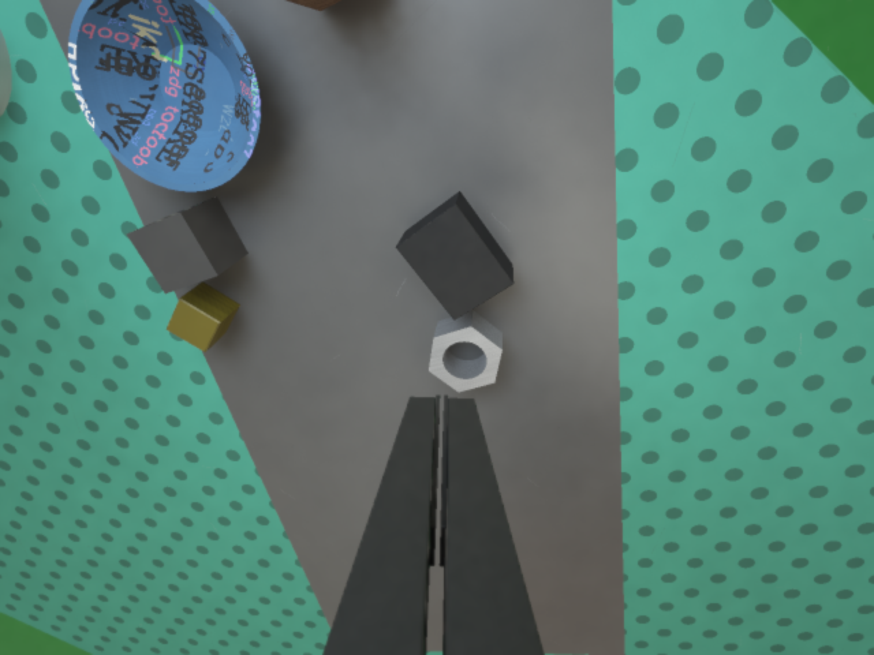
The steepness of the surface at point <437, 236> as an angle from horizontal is 0 degrees.
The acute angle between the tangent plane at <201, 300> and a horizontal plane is 89 degrees.
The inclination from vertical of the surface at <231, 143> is 40 degrees.
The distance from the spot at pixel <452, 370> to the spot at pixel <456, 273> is 67mm.
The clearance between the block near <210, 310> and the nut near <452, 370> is 121mm.
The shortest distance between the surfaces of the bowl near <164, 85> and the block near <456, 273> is 78mm.
